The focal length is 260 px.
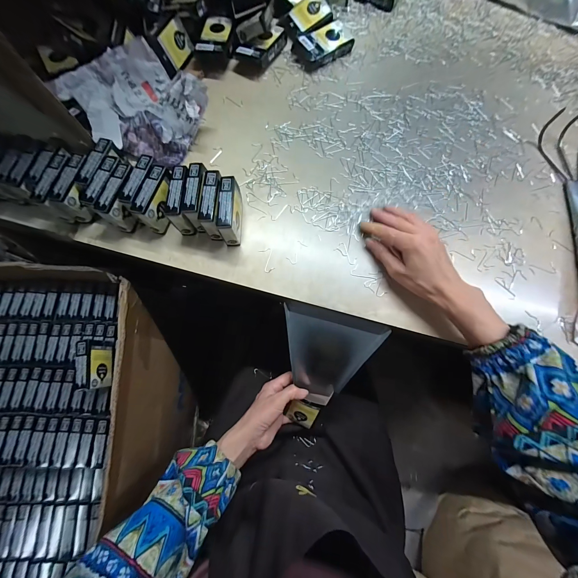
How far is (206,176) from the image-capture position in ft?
1.091

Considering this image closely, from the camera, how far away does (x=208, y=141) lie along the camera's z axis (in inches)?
16.48

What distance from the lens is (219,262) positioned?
362 mm

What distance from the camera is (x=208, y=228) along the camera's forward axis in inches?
13.36

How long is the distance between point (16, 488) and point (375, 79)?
91.6 cm

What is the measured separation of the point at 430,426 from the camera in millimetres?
932

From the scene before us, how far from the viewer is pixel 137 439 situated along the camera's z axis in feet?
1.307

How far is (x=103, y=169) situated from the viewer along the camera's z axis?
0.333m

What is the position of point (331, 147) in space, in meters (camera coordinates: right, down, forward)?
(0.068, -0.228, 0.412)

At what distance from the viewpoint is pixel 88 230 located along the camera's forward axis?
368mm

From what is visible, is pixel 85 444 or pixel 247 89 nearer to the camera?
pixel 85 444

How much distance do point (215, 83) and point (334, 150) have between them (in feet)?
0.809

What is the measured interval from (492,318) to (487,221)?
17.8 centimetres

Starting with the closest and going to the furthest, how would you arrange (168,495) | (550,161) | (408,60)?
1. (168,495)
2. (550,161)
3. (408,60)

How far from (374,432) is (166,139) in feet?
1.995

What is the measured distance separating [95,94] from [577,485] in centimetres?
71.6

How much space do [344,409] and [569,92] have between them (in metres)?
0.679

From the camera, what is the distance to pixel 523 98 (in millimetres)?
439

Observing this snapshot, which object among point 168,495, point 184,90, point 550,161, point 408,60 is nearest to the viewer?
point 168,495

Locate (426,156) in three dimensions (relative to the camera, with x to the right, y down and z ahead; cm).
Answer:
(21.8, -21.1, 40.8)

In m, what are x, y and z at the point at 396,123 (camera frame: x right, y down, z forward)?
(0.178, -0.275, 0.426)

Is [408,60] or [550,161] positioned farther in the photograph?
[408,60]

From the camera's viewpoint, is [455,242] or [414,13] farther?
[414,13]
